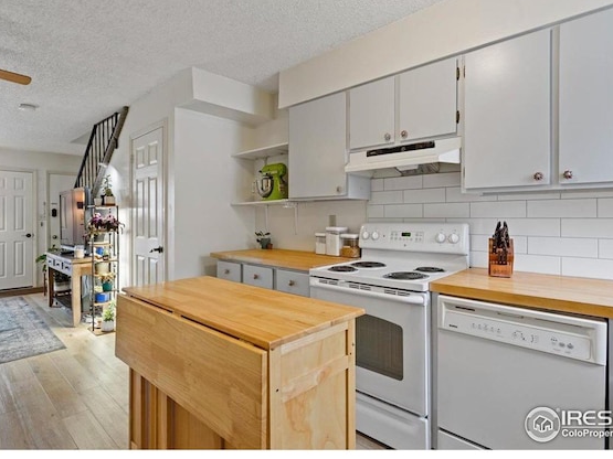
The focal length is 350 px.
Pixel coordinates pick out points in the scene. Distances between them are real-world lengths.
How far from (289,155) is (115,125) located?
2634mm

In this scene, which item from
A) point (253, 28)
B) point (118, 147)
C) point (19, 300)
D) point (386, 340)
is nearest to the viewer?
point (386, 340)

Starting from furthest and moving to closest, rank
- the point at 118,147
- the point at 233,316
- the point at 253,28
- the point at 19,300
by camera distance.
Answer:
1. the point at 19,300
2. the point at 118,147
3. the point at 253,28
4. the point at 233,316

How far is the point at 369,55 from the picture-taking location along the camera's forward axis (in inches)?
94.9

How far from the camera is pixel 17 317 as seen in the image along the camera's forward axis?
4.43 m

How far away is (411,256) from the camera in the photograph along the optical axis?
95.9 inches

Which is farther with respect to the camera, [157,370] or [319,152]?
[319,152]

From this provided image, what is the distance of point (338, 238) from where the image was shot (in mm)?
2832

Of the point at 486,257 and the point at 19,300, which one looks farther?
the point at 19,300

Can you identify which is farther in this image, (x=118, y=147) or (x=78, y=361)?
(x=118, y=147)

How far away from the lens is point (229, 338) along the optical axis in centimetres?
104

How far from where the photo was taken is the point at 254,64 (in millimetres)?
2883

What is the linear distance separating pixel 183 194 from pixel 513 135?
8.44 feet

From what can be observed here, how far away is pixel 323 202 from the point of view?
10.2ft

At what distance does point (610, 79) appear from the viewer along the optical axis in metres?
1.56

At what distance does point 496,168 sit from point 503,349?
3.05 ft

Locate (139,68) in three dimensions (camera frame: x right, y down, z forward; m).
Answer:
(-1.41, -1.36, 2.98)

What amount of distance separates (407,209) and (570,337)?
1342mm

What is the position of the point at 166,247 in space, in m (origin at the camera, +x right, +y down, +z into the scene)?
(-1.28, 0.16, 3.23)

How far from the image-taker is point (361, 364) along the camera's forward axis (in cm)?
204

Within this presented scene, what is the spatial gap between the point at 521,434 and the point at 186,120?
10.5 feet

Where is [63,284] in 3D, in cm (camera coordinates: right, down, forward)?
(-349, 78, 510)

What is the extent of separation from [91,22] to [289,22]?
1282 millimetres
